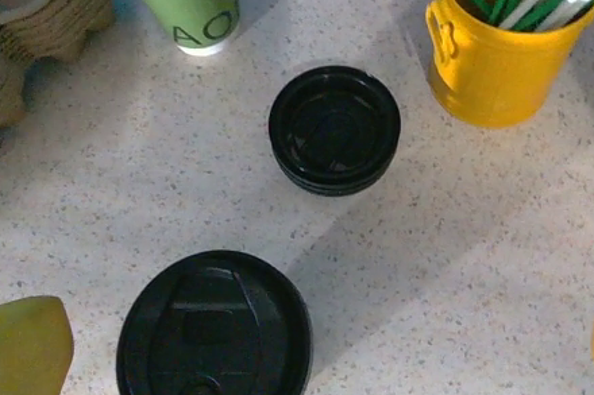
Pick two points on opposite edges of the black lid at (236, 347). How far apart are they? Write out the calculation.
Real size ~ 8.6 cm
Endpoints: (118, 347), (311, 347)
Size in pixels = 311 - 118 = 193 px
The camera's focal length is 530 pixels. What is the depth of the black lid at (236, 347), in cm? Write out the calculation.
Distance = focal length * real size / size in pixels = 530 * 8.6 / 193 = 23.6 cm
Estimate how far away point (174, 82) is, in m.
0.436
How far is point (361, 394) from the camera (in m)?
0.319
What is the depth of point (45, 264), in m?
0.372
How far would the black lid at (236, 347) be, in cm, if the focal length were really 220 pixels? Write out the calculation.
Distance = focal length * real size / size in pixels = 220 * 8.6 / 193 = 9.8 cm
